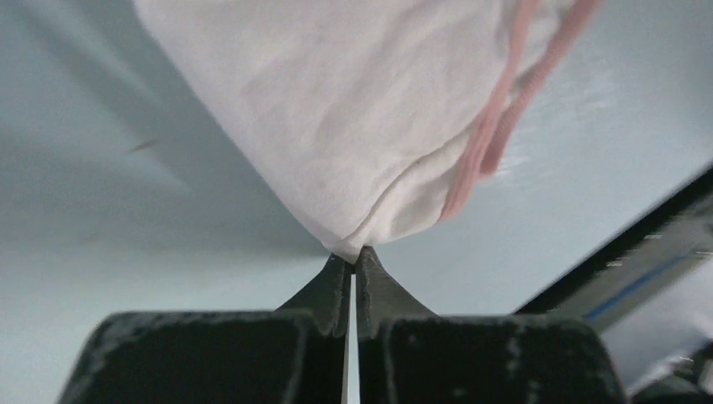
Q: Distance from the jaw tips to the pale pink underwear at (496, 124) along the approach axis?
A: 2.8 centimetres
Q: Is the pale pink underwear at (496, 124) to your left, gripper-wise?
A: nope
